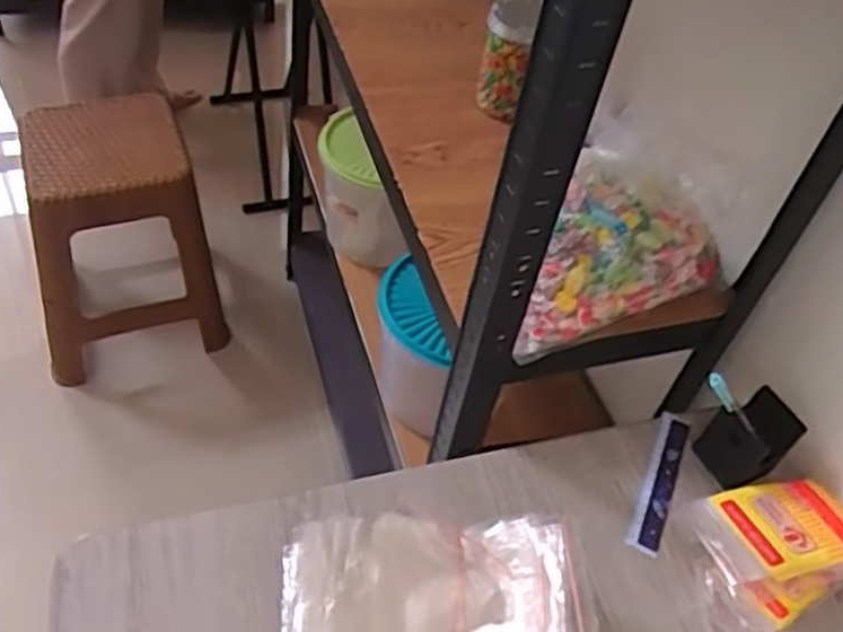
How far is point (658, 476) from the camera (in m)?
0.747
